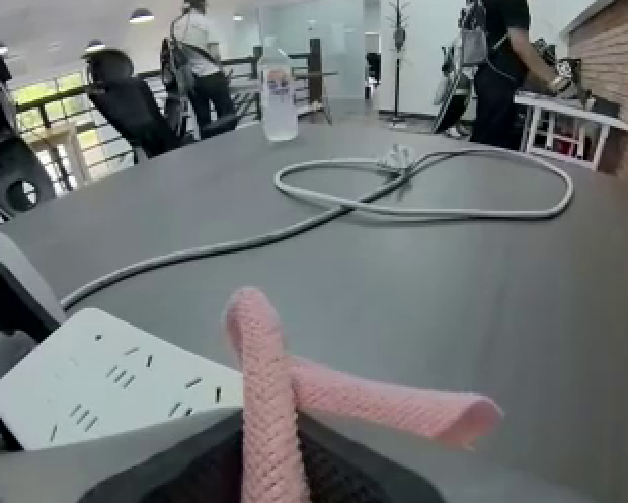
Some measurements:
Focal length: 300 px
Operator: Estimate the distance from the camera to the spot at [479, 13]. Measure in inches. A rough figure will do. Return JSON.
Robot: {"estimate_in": 50}
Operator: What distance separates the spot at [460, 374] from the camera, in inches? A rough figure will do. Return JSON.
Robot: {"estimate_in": 6}
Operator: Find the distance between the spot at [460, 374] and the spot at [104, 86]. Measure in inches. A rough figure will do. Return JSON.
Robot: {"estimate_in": 64}
